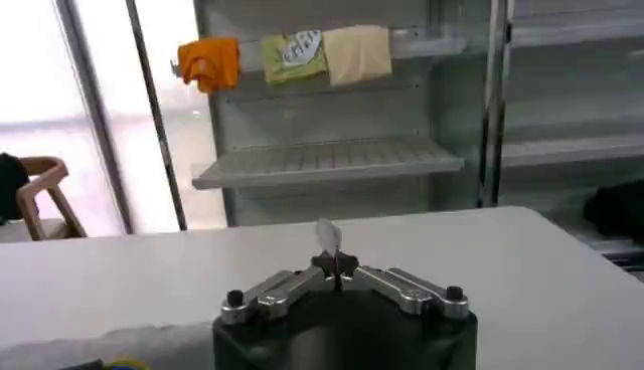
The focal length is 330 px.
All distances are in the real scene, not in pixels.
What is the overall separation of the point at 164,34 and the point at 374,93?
1.010 meters

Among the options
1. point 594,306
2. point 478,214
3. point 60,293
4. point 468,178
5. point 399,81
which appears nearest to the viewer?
point 594,306

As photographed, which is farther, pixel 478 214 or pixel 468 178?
pixel 468 178

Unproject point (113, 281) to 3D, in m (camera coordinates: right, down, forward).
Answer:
(-0.290, 0.122, 0.449)

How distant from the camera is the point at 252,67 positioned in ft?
3.340

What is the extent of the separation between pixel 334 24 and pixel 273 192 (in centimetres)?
74.2

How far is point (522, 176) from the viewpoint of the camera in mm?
1450

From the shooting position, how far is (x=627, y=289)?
35.3cm

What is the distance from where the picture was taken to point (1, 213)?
4.904ft

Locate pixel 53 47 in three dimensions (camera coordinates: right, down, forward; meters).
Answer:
(-1.320, -0.695, 1.599)

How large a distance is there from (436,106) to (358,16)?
0.472 meters

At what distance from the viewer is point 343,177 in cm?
109.7

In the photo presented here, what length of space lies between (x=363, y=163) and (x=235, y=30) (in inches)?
30.32

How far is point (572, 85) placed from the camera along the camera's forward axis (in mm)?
1360

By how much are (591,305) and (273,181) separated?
90.0 cm

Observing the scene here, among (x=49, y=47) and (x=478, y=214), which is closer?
(x=478, y=214)

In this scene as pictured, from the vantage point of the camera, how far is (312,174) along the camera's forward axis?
3.579 ft

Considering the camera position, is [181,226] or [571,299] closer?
[571,299]

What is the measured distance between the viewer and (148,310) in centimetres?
38.4

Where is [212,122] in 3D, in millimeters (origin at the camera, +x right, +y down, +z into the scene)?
(-482, -295, 1419)

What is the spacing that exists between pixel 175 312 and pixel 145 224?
1716mm

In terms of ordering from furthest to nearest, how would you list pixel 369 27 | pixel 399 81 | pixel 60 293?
pixel 399 81, pixel 369 27, pixel 60 293

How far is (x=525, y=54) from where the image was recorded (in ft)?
4.346
